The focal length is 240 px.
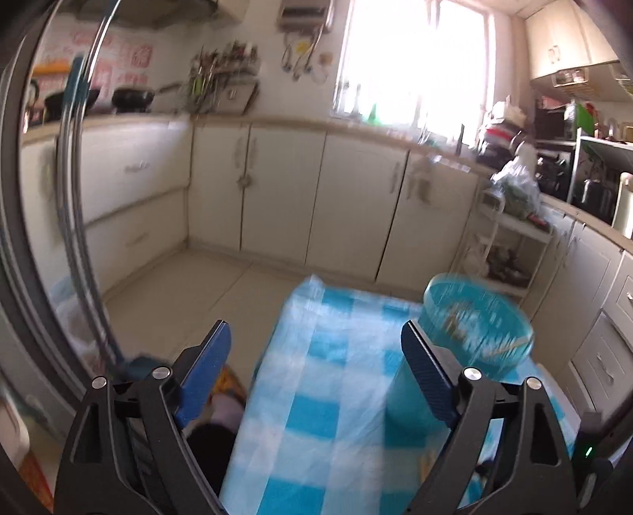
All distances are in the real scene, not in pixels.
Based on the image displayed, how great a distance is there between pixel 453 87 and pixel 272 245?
5.306 ft

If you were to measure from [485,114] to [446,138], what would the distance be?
1.188 feet

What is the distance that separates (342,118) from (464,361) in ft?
5.328

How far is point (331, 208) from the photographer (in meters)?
1.111

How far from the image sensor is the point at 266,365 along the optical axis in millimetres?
288

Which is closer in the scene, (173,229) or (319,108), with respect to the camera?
(173,229)

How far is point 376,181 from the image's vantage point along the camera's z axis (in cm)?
101.6

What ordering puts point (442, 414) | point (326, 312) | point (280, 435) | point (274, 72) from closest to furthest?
point (442, 414) < point (280, 435) < point (326, 312) < point (274, 72)

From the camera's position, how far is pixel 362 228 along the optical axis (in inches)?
44.10

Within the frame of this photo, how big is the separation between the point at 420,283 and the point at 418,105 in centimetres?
114.5

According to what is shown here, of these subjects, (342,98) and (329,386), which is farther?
(342,98)

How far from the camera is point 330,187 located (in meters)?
1.074

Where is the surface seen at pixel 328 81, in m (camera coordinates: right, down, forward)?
(0.094, -1.154, 1.299)

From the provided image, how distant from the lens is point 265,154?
1058 mm

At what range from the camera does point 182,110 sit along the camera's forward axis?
1.346m

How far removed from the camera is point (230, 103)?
132.0 cm

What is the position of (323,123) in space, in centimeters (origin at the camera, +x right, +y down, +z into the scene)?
(4.0, -59.2, 95.9)
